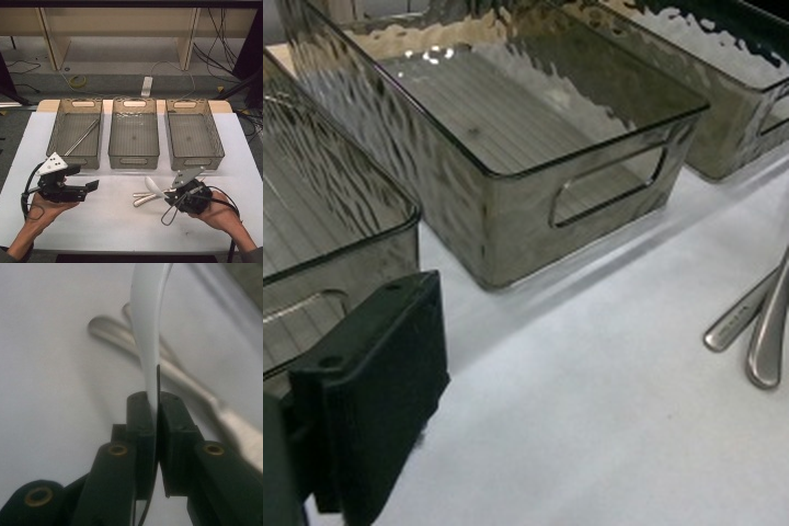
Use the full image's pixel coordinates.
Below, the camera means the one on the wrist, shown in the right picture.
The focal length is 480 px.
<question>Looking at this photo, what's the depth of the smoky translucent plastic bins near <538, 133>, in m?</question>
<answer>That's 0.359 metres.</answer>
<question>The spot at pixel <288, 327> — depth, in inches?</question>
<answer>The camera is 6.7 inches from the spot at pixel <288, 327>.</answer>
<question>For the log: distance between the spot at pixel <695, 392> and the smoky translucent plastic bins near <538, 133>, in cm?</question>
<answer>My estimate is 22.4 centimetres.</answer>
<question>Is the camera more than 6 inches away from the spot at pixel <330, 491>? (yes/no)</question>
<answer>no</answer>
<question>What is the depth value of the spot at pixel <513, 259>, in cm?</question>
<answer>Roughly 24.4 centimetres.</answer>
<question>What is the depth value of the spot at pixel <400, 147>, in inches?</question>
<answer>The camera is 10.5 inches from the spot at pixel <400, 147>.</answer>
